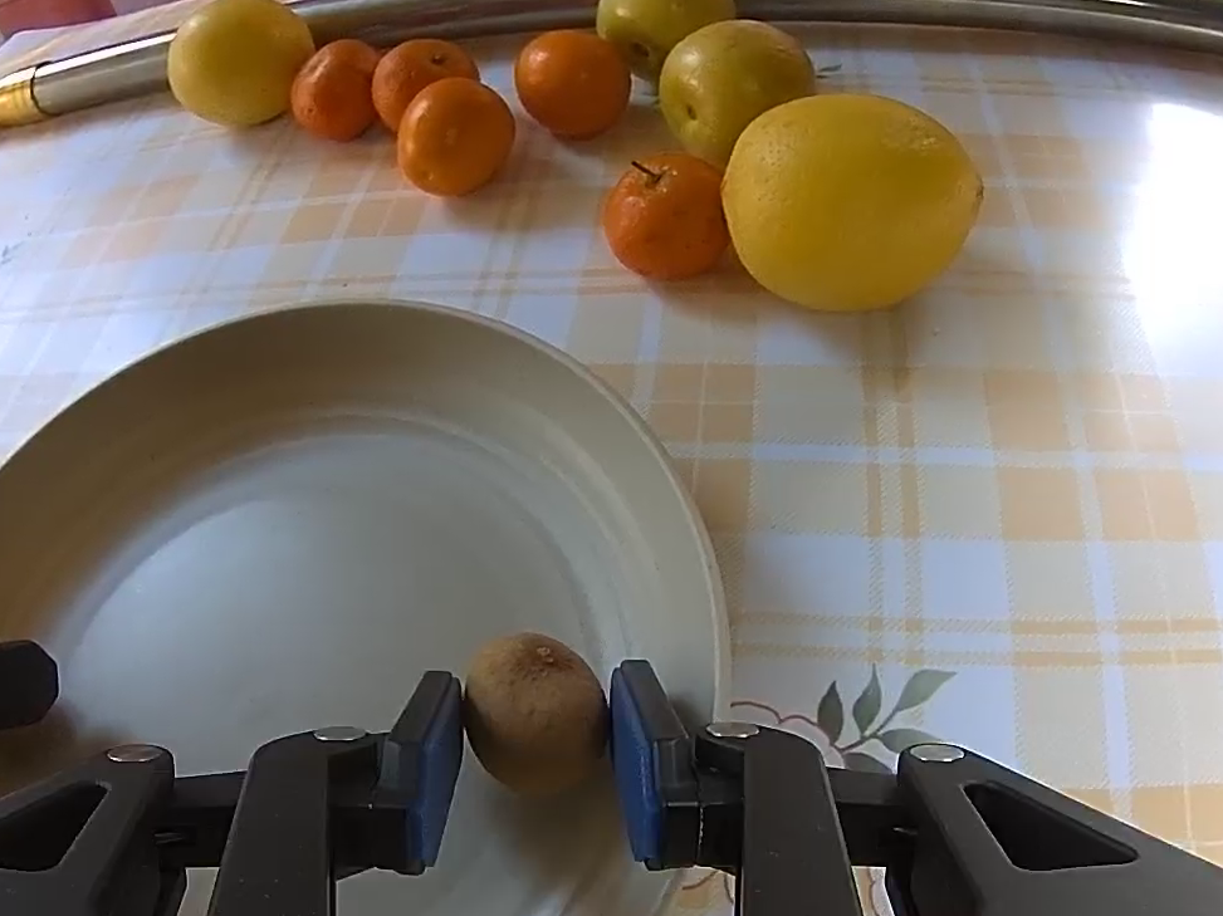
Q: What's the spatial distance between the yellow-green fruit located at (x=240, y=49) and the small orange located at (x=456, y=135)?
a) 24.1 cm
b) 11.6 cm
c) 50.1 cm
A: b)
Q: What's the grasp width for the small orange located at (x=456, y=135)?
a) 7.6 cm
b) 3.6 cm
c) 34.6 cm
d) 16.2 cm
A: b)
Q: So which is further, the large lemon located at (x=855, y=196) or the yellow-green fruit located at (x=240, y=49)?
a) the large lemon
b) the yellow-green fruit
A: b)
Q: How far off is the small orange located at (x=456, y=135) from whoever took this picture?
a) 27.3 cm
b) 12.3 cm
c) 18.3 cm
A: a)
